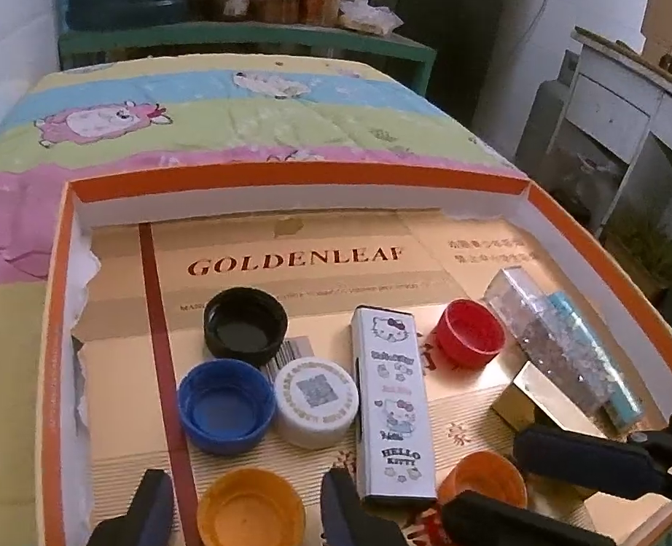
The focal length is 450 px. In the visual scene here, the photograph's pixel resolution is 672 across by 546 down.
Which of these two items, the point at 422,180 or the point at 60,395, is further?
the point at 422,180

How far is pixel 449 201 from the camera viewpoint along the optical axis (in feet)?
0.948

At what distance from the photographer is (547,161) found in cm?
141.3

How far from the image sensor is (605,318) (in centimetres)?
25.0

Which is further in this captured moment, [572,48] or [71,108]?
[572,48]

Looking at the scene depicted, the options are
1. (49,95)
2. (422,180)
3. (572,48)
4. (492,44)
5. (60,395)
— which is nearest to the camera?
(60,395)

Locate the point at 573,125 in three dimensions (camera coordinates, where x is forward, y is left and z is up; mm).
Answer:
(1304, -808, 527)

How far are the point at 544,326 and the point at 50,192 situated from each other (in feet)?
0.937

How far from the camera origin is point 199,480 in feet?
0.398

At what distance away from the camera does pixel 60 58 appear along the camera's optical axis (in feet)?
2.242

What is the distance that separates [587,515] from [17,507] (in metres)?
0.213

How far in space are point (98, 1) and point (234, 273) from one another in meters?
0.842

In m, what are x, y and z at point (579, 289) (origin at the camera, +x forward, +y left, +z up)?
(0.266, -0.162, -0.002)

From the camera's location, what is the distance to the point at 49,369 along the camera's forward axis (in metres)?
0.111

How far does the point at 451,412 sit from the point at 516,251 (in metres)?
0.152

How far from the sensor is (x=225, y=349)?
0.147 metres

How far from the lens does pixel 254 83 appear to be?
0.471 meters

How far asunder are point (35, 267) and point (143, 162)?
121 mm

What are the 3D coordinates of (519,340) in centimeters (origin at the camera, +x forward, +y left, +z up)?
(20.4, -9.0, -2.8)

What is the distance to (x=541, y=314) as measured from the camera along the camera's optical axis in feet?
0.645

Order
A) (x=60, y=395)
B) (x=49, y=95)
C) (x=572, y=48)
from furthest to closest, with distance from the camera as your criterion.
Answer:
(x=572, y=48)
(x=49, y=95)
(x=60, y=395)

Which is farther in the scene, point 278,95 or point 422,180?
point 278,95

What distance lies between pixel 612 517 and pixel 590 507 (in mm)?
15
